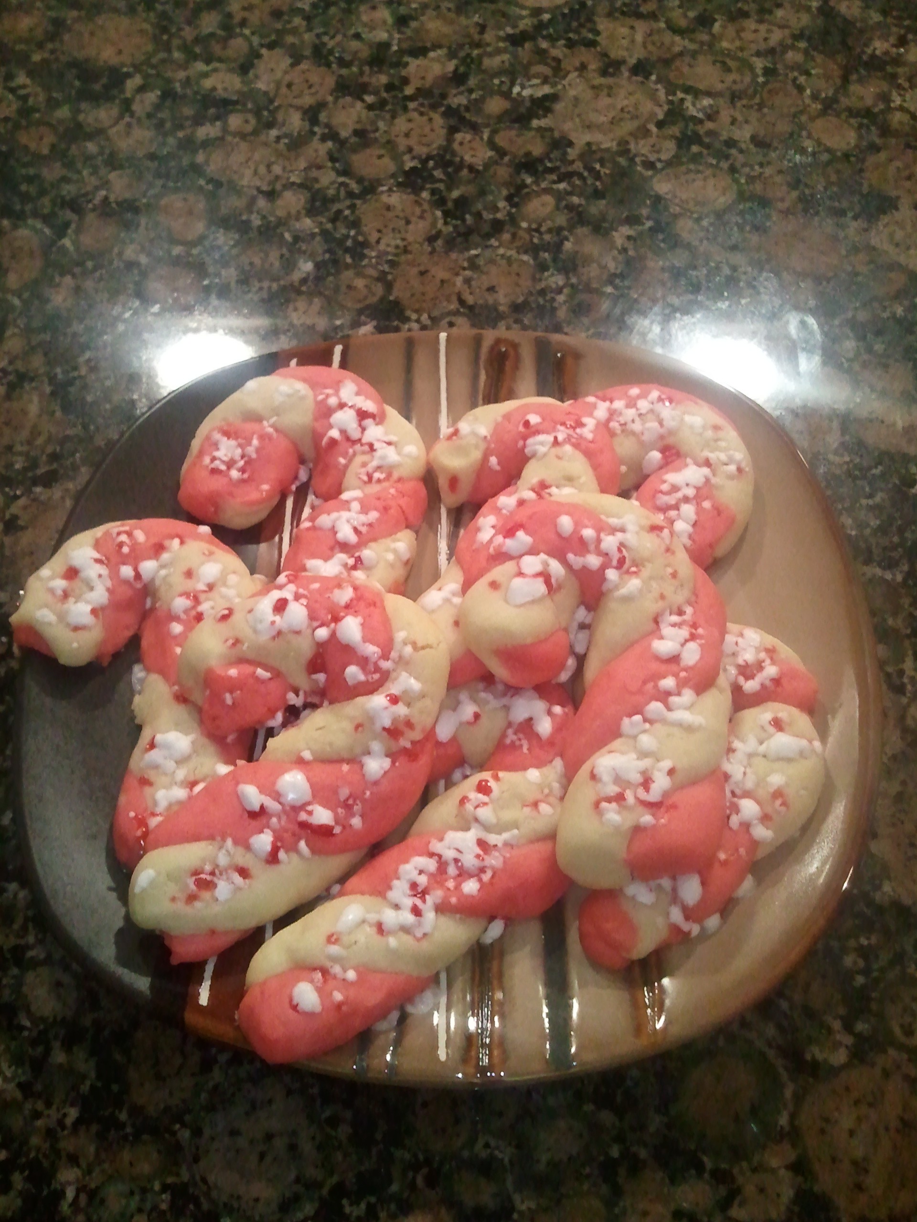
the twisted cookie located at x=298, y=765 aperture needed	62 millimeters
straight-line distance the brown striped plate located at x=529, y=961 to the twisted cookie located at x=298, y=765	72 millimeters
width (the plate rim)	216 millimeters
the brown striped plate located at x=529, y=961 span across	214 millimeters
